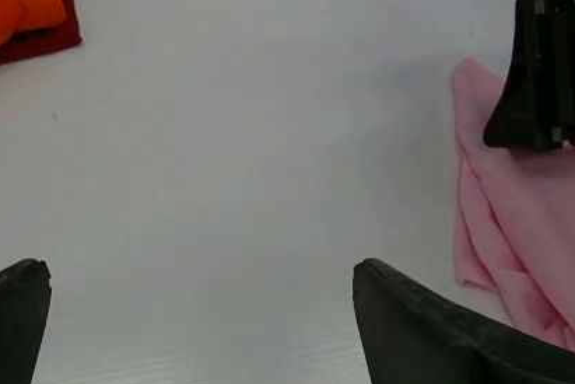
From the hand's current position, the main pink cloth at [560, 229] is to the right.
